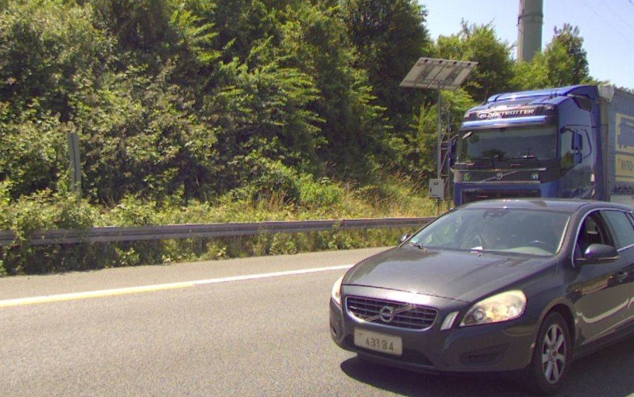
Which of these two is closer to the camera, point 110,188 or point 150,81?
point 110,188

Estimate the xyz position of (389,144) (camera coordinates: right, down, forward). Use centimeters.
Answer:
(310, -231, 3114)

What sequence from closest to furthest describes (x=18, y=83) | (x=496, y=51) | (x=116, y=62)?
(x=18, y=83), (x=116, y=62), (x=496, y=51)

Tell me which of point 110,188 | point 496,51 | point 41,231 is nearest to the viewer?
point 41,231

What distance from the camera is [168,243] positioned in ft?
48.1

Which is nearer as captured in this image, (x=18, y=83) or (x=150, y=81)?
(x=18, y=83)

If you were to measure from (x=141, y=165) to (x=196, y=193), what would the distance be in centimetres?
204

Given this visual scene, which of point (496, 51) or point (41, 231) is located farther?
point (496, 51)

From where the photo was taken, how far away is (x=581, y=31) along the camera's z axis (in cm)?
6656

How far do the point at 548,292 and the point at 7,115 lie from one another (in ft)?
50.6

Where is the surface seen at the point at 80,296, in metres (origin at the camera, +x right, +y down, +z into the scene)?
(-3.28, 1.33, 9.00)

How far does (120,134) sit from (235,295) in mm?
9811

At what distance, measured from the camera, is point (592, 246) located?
22.8 feet

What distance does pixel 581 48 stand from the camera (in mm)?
66722

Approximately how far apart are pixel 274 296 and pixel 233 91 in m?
13.9

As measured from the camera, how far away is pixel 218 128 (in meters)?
21.1

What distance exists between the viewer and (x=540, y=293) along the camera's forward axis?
5.32 m

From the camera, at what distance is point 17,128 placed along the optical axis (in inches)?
631

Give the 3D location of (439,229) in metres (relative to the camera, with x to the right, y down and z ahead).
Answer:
(1.21, 0.31, 7.24)

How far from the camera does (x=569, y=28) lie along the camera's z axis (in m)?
66.8

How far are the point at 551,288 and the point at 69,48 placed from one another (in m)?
17.1

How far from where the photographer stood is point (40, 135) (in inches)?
627

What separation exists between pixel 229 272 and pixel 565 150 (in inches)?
303
